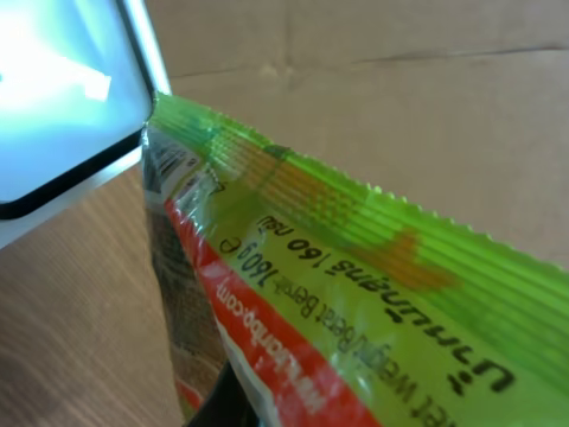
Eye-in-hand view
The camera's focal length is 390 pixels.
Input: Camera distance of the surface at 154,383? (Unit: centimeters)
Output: About 31.6 cm.
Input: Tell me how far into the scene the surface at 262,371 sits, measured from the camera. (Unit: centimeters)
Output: The camera is 6.8 cm from the surface at 262,371.
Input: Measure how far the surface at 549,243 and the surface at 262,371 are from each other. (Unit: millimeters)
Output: approx 267 mm
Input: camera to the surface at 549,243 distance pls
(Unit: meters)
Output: The camera is 0.263 m from the surface at 549,243.
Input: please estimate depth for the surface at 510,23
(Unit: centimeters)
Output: About 17.8 cm from the camera.
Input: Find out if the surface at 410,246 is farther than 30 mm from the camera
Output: Yes.
